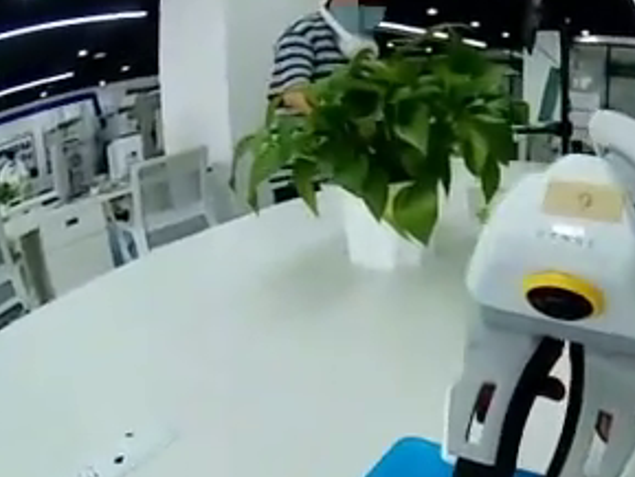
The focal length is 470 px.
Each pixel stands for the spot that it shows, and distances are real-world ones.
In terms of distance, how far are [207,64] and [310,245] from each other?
2.71 metres

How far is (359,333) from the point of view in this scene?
49.3 centimetres

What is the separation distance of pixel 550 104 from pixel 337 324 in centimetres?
164.6

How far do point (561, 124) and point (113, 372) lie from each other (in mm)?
1856

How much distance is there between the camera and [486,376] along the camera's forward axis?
17.5 centimetres

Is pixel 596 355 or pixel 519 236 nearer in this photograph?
pixel 519 236

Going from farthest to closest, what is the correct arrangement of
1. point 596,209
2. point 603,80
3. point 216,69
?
point 603,80 > point 216,69 > point 596,209

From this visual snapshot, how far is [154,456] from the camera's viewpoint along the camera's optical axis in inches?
13.64

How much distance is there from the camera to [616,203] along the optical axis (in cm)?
11.9

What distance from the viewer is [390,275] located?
647 millimetres

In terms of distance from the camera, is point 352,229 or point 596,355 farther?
point 352,229

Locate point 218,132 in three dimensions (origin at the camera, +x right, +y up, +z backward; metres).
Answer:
(-0.726, 0.740, -3.174)

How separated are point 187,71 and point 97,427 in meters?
3.32

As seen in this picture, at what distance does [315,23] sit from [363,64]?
0.88m

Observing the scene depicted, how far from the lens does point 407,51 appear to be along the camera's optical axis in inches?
23.82

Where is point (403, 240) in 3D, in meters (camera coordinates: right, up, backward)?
(0.121, -0.003, -0.651)

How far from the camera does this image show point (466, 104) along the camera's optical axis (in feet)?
1.81

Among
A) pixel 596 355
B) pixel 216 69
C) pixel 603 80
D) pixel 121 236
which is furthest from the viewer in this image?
pixel 603 80

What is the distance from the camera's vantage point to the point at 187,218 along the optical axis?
2488mm

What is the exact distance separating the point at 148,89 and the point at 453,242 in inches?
204.08

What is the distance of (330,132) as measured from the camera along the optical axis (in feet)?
1.95

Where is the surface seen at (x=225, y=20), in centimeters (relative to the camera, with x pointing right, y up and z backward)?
(-73.3, 147.3, -291.0)

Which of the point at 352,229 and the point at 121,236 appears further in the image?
the point at 121,236
